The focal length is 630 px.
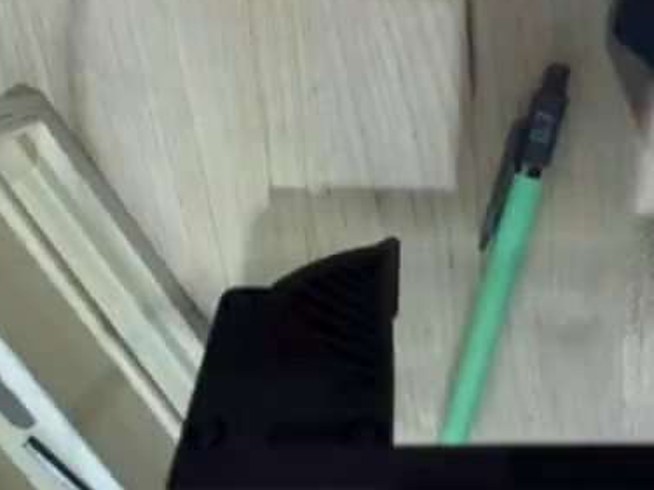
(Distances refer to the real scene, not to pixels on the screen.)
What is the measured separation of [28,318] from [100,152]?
0.06 m

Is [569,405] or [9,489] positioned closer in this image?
[569,405]

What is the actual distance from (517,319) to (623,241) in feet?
0.15

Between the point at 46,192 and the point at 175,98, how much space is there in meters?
0.05

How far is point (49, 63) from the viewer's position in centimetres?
22.0

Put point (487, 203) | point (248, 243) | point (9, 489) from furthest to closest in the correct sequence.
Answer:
point (9, 489), point (248, 243), point (487, 203)

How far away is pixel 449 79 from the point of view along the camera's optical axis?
194mm

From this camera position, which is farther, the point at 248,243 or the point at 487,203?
the point at 248,243

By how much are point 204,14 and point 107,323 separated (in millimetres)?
103

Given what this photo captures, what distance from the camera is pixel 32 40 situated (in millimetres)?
218

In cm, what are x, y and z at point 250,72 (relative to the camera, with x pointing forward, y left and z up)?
(20.7, 2.4, 5.5)

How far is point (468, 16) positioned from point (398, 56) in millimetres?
24

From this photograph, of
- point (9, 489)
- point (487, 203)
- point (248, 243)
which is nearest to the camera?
point (487, 203)

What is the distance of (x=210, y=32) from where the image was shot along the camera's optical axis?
0.672 ft

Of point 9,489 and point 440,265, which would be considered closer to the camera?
point 440,265

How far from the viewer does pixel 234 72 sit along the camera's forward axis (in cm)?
20.8

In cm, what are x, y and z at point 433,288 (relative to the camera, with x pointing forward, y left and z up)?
(21.9, -3.7, -1.5)

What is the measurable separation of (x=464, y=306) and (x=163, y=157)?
0.12m

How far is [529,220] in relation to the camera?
197 millimetres

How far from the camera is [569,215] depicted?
0.20 metres

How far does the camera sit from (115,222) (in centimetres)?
22.6

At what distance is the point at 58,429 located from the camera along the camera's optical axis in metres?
0.22

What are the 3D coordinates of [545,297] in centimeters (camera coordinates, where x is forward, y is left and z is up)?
(21.2, -7.5, -1.8)
